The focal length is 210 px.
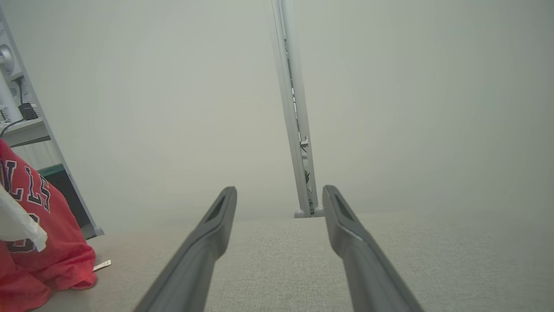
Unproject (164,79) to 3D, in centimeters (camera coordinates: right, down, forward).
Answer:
(-38.1, -31.5, 70.4)

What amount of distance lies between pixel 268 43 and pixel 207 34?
0.633 feet

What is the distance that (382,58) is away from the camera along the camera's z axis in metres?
0.588

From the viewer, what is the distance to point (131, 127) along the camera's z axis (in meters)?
0.779

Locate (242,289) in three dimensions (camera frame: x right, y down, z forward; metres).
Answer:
(-0.049, 0.162, 0.295)

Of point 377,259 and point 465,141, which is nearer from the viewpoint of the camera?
point 377,259

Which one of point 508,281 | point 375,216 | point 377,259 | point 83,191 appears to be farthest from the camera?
point 83,191

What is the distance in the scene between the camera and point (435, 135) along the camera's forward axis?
2.041 feet

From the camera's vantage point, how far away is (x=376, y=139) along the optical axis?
2.166ft

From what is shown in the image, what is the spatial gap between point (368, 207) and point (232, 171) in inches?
19.54

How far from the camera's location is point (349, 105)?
645 millimetres

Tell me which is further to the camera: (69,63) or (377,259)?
(69,63)

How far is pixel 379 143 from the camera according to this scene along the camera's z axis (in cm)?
66.1

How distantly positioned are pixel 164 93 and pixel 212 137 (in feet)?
0.713

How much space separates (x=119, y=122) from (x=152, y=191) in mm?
288

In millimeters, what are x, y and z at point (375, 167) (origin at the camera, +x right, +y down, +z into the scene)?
(317, -20, 687)

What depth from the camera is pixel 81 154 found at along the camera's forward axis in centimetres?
85.5

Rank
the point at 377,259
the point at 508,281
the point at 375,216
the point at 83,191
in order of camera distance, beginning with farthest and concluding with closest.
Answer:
the point at 83,191 > the point at 375,216 > the point at 508,281 > the point at 377,259

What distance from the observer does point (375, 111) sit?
636 mm

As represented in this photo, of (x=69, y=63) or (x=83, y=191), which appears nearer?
(x=69, y=63)

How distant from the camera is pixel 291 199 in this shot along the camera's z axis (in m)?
0.768

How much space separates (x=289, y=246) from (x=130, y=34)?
2.708ft

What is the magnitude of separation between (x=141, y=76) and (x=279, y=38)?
483 mm
